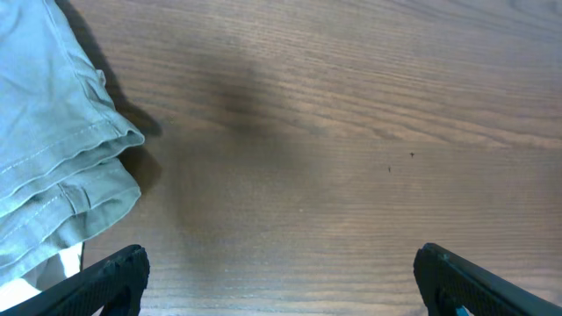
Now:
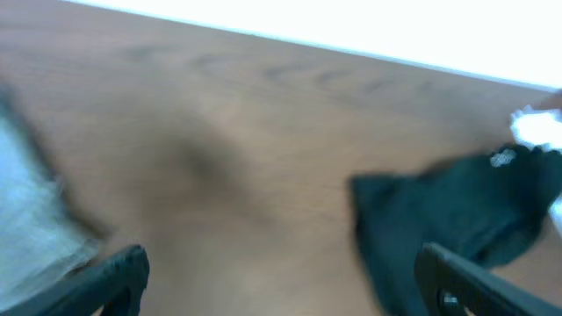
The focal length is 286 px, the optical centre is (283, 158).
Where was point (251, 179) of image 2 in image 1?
[301, 87]
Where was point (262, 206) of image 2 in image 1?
[311, 116]
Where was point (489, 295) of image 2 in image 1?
on the gripper
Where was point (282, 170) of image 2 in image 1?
[335, 80]
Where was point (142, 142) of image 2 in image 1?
[187, 37]
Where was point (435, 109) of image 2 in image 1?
[523, 26]
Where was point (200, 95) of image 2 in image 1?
out of view
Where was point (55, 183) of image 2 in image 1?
[102, 72]
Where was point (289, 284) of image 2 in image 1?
[335, 197]
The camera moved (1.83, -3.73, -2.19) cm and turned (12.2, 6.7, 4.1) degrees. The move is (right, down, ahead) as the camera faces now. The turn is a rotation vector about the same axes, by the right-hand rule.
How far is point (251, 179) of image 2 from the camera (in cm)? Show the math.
Same point in image 1: (301, 87)
Lens distortion: small
With the camera's turn undone = (301, 87) rotated by (-12.2, -6.7, -4.1) degrees = (265, 149)
Disparity in y = 149 − 179 = -30 px
Pixels from centre = 149 − 158 = -9 px
Depth = (focal length × move down − pixels from centre × move ahead) / disparity = (286 × (-3.73) − (-9) × (-2.19)) / (-30) = (-1066.78 − 19.71) / (-30) = -1086.49 / (-30) = 36.2 cm
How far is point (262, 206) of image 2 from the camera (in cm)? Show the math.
Same point in image 1: (311, 116)
Lens distortion: small
With the camera's turn undone = (311, 116) rotated by (-12.2, -6.7, -4.1) degrees = (276, 177)
Disparity in y = 177 − 206 = -29 px
Pixels from centre = 177 − 158 = 19 px
Depth = (focal length × move down − pixels from centre × move ahead) / disparity = (286 × (-3.73) − 19 × (-2.19)) / (-29) = (-1066.78 − (-41.61)) / (-29) = -1025.17 / (-29) = 35.4 cm
